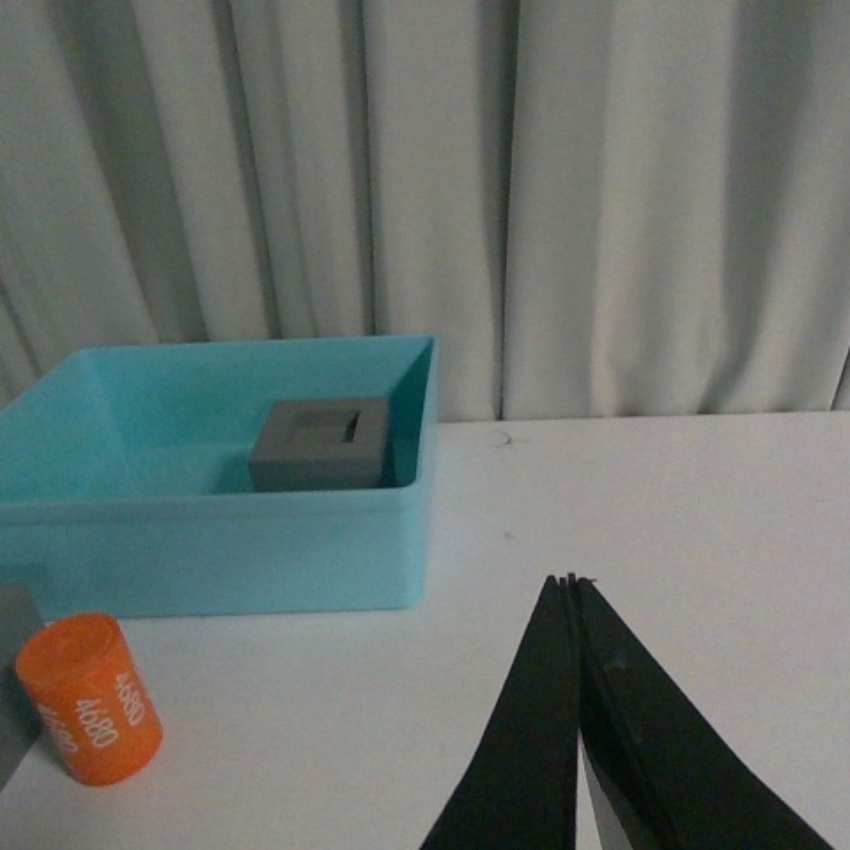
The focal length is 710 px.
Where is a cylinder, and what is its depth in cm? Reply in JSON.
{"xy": [89, 696], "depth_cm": 33.3}
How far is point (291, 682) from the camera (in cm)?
42.3
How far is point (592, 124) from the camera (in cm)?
52.0
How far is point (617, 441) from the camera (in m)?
0.646
